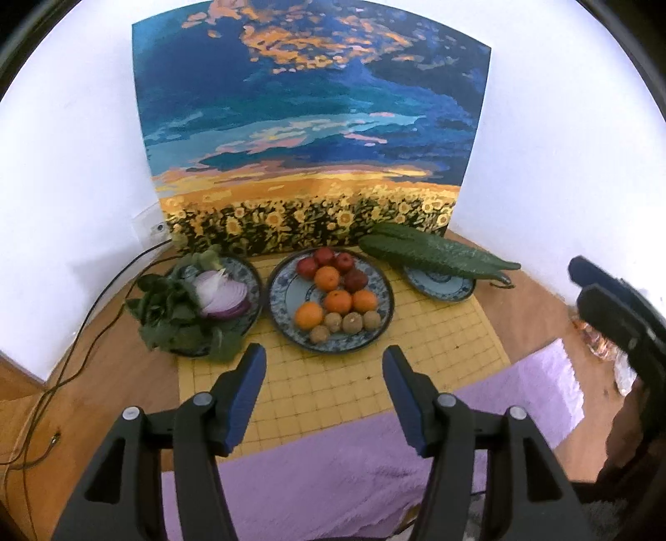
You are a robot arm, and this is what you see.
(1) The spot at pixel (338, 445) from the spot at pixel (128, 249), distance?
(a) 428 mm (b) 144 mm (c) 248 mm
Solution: a
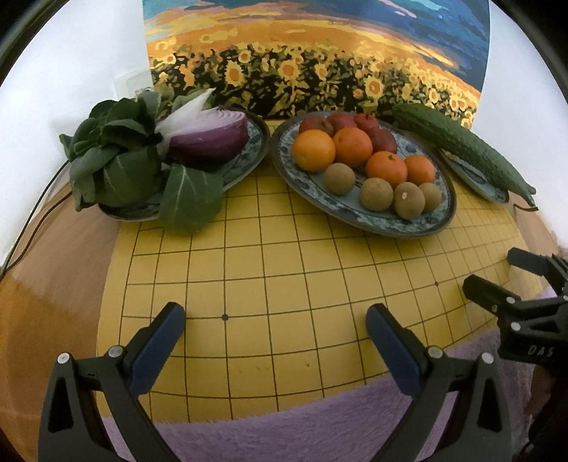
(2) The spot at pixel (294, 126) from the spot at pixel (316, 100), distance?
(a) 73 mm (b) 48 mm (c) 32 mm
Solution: a
